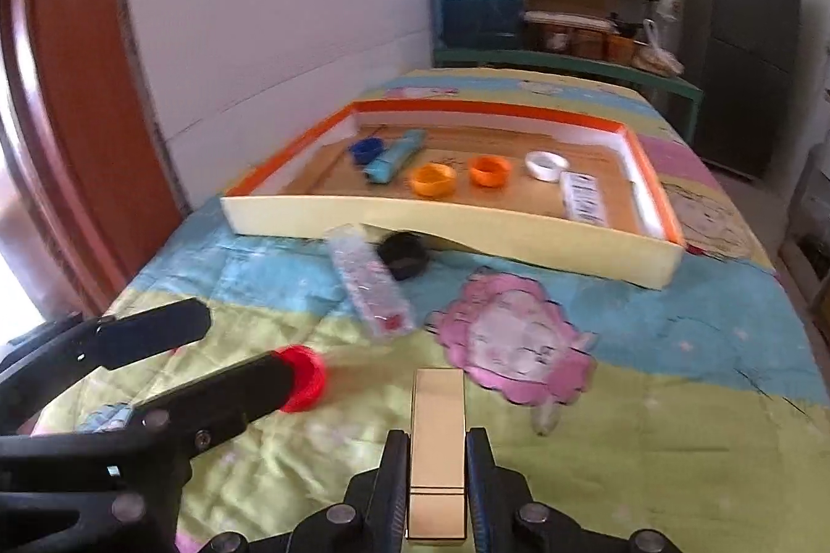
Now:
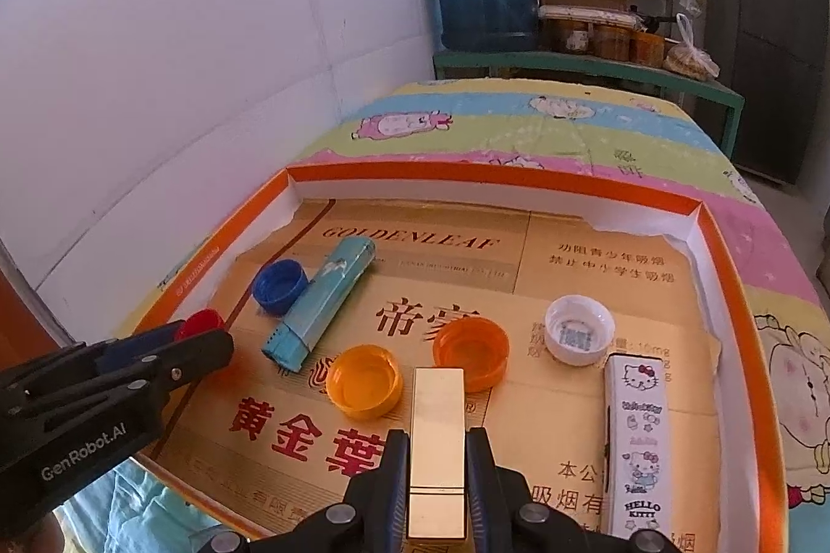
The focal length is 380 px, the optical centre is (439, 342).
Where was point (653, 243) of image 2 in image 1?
[594, 148]
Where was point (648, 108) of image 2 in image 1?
[609, 91]
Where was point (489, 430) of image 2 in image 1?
[500, 200]
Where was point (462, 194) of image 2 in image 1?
[472, 121]
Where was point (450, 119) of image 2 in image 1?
[456, 90]
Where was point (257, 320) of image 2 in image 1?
[347, 169]
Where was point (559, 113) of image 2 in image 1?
[539, 91]
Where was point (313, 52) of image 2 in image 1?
[351, 35]
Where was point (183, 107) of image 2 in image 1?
[272, 55]
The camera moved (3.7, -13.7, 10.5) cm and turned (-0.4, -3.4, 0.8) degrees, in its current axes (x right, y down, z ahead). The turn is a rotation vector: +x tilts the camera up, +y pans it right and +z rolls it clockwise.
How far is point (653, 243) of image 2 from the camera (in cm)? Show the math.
In image 1: (594, 148)
Lens distortion: too large to triangulate
Depth by eye: about 20.5 cm
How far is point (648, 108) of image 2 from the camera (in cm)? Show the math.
In image 1: (609, 91)
Lens distortion: too large to triangulate
Depth by eye: about 42.6 cm
